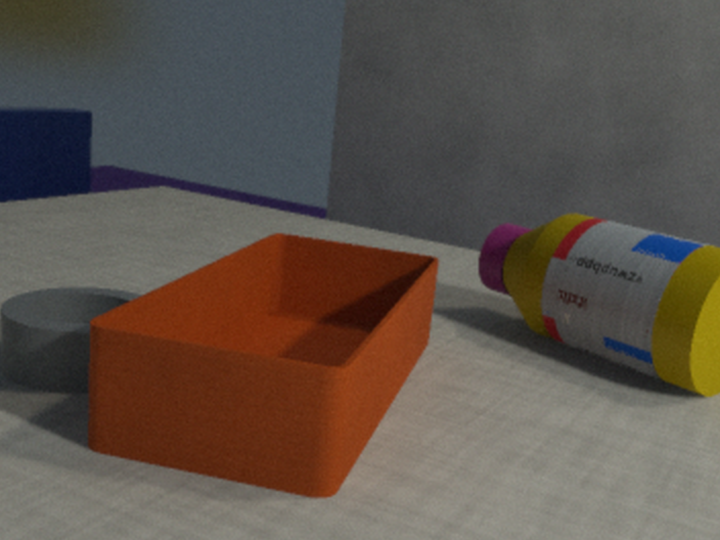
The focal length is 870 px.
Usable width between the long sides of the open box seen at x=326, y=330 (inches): 2.5
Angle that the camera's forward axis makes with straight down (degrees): 77
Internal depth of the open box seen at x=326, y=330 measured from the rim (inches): 1.2
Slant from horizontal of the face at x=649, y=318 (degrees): 87
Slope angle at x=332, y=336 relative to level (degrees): 0
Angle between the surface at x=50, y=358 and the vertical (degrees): 0
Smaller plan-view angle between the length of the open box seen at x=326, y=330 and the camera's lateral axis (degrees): 76
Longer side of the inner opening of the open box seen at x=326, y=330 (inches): 5.4
